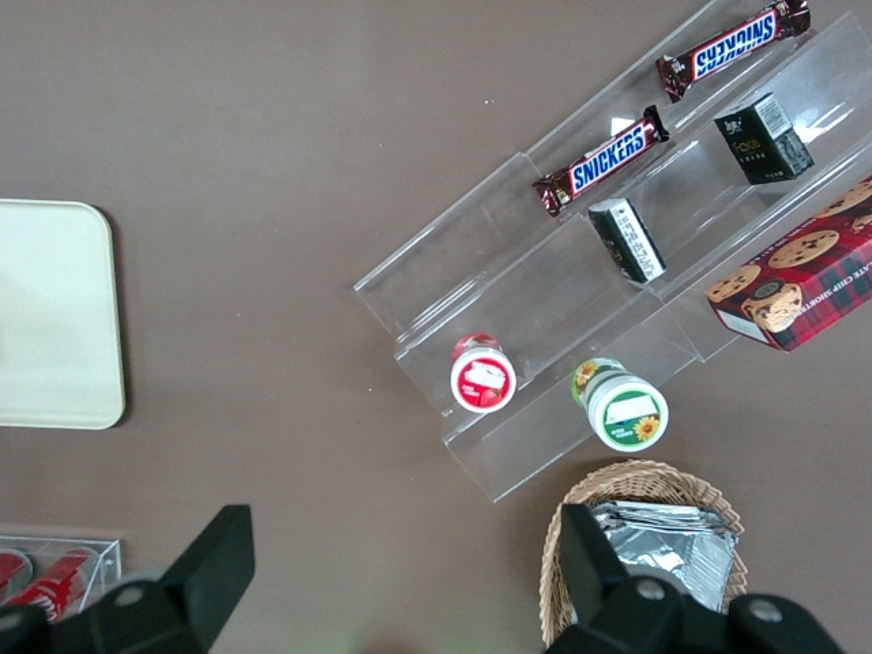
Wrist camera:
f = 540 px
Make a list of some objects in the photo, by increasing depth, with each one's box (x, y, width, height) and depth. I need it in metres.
1. white green round container: [571, 357, 98, 95], 0.375 m
2. white red round container: [451, 334, 65, 80], 0.405 m
3. chocolate candy bar: [589, 199, 77, 84], 0.433 m
4. chocolate candy bar: [533, 106, 136, 111], 0.505 m
5. silver foil package: [591, 501, 147, 111], 0.578 m
6. clear plastic bin: [354, 0, 457, 338], 0.583 m
7. clear plastic bin: [395, 1, 477, 499], 0.601 m
8. wicker basket: [540, 459, 208, 187], 0.621 m

